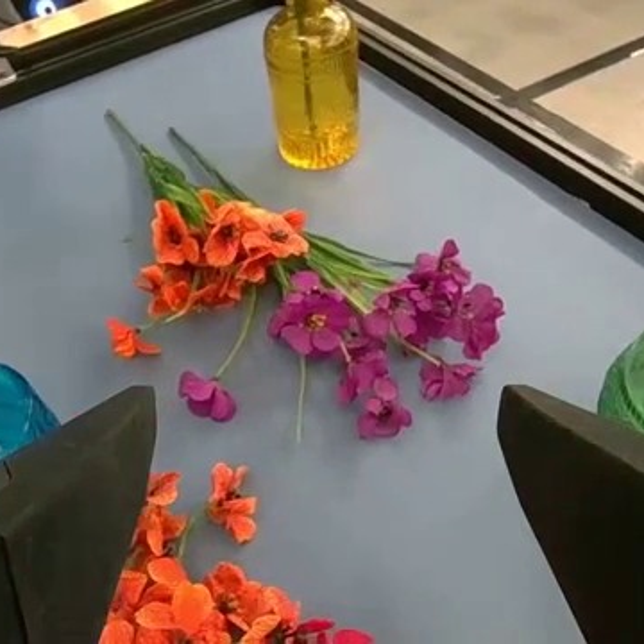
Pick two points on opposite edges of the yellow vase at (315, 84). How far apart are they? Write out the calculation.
True size ≈ 6.0 cm
Edge pixels: (271, 84), (356, 84)
Apparent size = 356 − 271 = 85 px
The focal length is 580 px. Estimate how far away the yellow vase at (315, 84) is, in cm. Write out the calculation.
Distance from the camera = focal length × true size / apparent size = 580 × 6.0 / 85 = 40.9 cm
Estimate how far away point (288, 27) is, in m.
0.377
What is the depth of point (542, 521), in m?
0.092
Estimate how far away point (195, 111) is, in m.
0.513
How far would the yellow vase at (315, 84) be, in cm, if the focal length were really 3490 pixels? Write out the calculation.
Distance from the camera = focal length × true size / apparent size = 3490 × 6.0 / 85 = 246.4 cm
